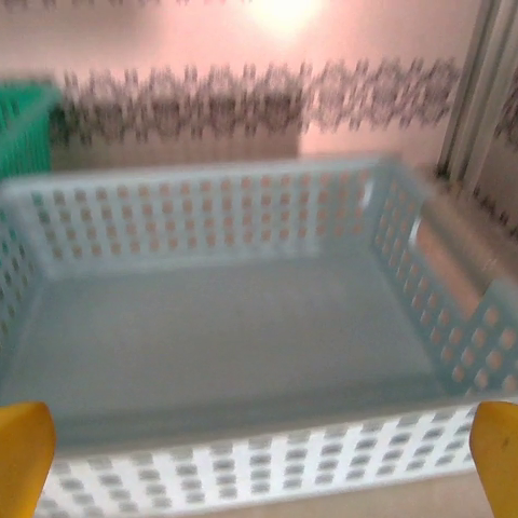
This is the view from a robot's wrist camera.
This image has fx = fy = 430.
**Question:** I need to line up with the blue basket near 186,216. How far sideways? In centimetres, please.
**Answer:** left by 5.7 cm

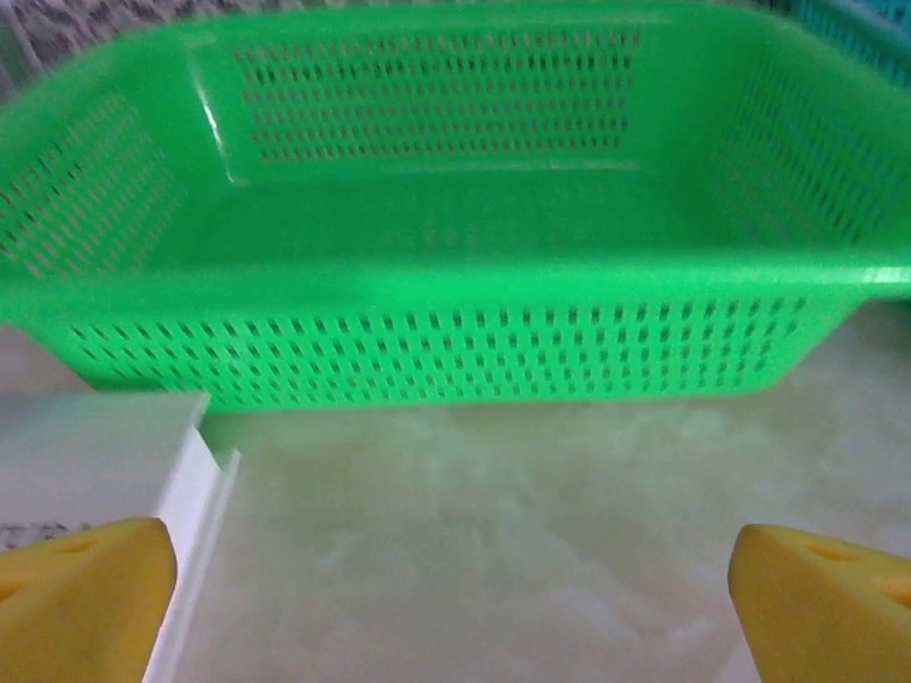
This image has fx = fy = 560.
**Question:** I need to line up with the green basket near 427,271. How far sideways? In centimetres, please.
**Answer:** left by 0.6 cm

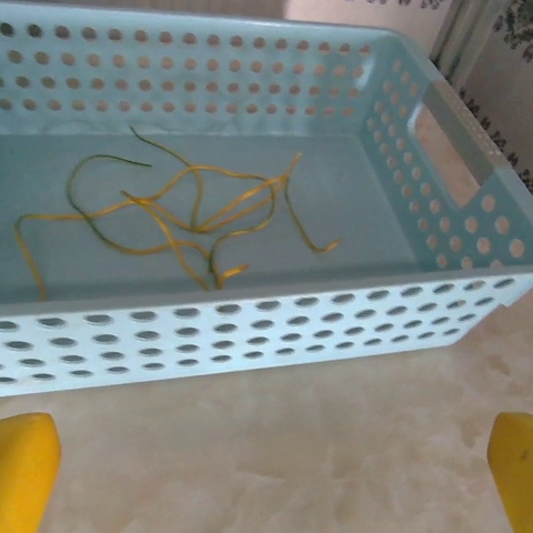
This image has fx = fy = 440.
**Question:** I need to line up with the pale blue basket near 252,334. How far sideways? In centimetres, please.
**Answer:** left by 0.9 cm

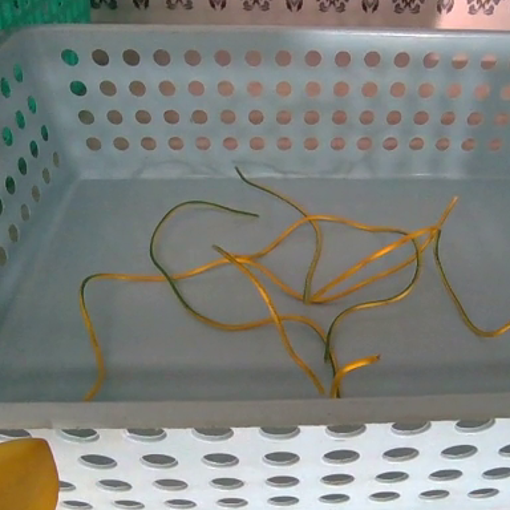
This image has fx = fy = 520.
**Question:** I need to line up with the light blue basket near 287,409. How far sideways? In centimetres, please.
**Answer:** left by 0.6 cm

